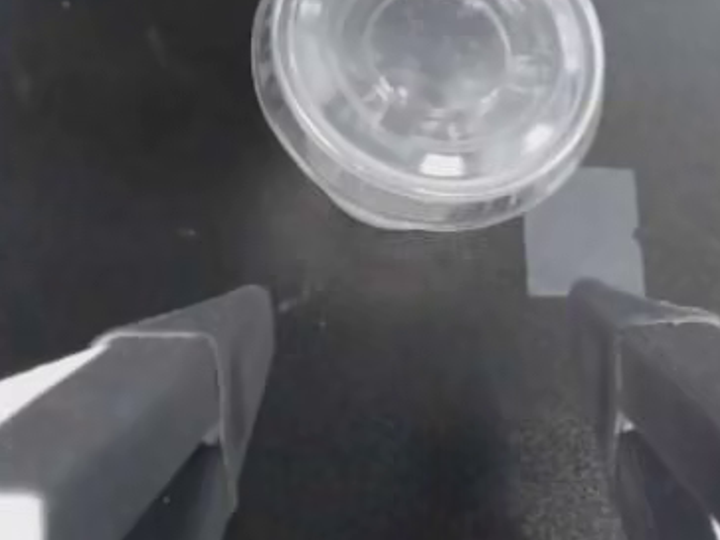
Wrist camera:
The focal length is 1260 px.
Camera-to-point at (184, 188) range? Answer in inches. around 7 inches
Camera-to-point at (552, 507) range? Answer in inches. around 7 inches
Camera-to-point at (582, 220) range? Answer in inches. around 7 inches
